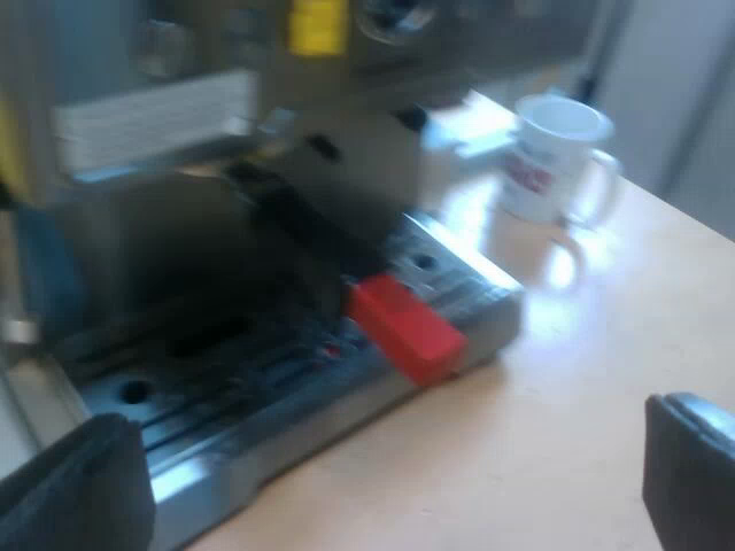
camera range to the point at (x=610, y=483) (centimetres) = 44.9
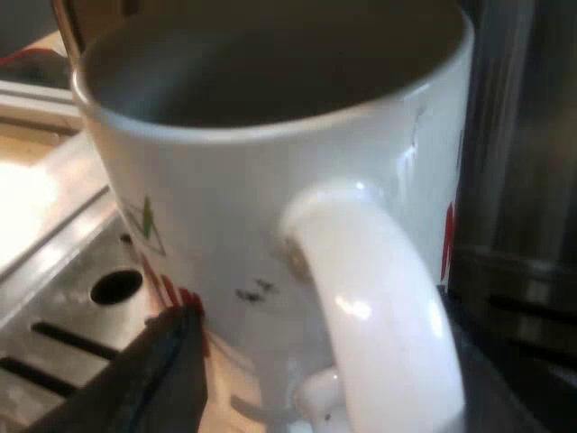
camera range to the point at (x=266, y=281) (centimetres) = 10.4
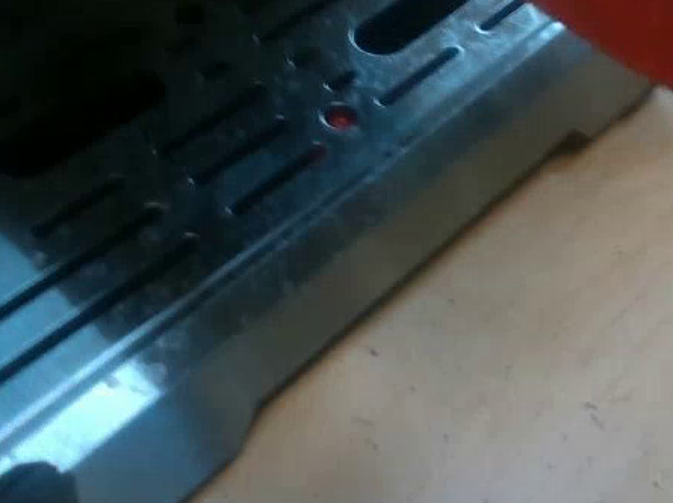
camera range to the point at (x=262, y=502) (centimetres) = 25.7
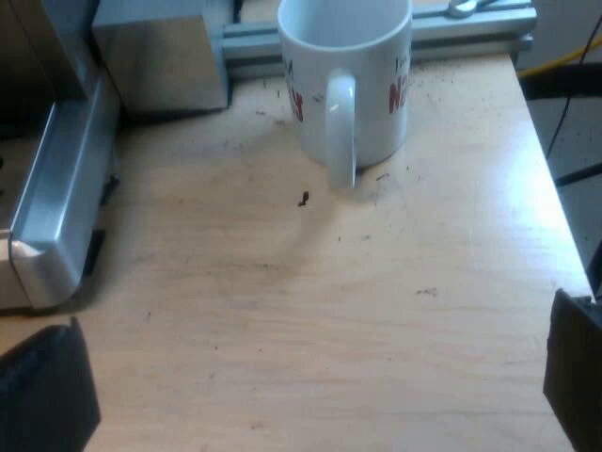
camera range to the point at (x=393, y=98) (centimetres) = 36.8
